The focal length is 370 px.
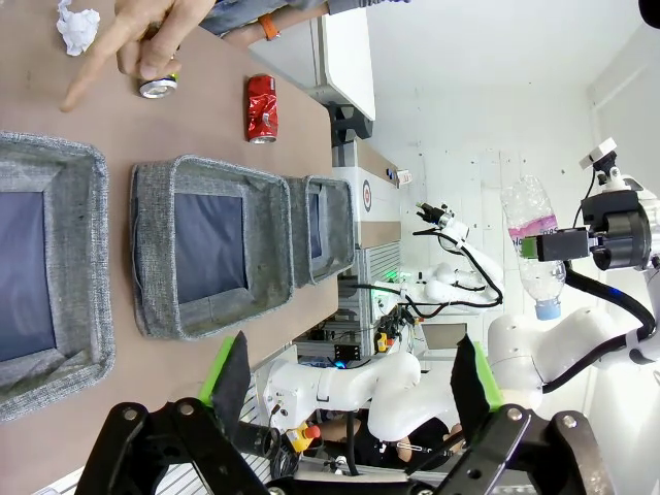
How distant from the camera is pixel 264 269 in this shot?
66.4cm

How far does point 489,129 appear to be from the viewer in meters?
3.269

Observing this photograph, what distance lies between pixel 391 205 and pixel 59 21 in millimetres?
2495

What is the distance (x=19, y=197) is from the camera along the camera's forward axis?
0.866 feet

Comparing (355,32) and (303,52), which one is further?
(355,32)

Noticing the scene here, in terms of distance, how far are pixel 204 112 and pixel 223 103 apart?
2.24 inches

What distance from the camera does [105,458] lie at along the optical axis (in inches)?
2.84

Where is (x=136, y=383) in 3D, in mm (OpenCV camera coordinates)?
(-251, 164, 409)

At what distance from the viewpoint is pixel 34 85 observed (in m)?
0.268

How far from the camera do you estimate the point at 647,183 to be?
2.023 meters

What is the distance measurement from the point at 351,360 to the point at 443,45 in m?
2.472

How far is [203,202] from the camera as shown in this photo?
1.777ft

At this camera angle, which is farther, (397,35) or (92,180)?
(397,35)

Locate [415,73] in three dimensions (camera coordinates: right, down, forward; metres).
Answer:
(0.750, -1.669, 3.154)

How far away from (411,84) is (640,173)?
90.08 inches

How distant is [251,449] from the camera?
79.0 centimetres

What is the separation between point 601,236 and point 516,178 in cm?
330.7

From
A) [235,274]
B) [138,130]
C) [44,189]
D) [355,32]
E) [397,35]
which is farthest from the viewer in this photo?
[397,35]

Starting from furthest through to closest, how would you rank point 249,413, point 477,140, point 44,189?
1. point 477,140
2. point 249,413
3. point 44,189

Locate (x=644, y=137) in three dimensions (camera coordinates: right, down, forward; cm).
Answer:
(228.8, -85.5, 198.0)

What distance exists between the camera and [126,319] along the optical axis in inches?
15.96

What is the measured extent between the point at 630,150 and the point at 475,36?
1533 mm

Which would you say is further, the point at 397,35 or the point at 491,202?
the point at 491,202
